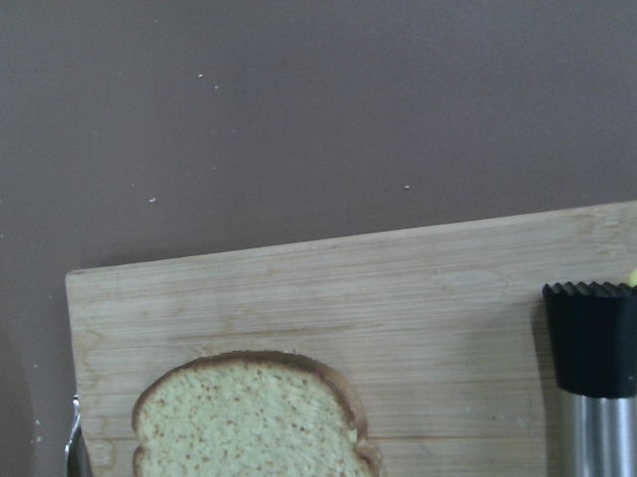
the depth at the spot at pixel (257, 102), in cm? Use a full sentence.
The camera is separated from the spot at pixel (257, 102) by 23.2 cm.
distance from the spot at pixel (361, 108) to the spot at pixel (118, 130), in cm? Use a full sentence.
A string stretched from the spot at pixel (361, 108) to the spot at pixel (118, 130) would measure 13.5 cm.
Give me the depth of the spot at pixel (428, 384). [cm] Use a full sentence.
In camera coordinates, the spot at pixel (428, 384) has a depth of 19.2 cm.
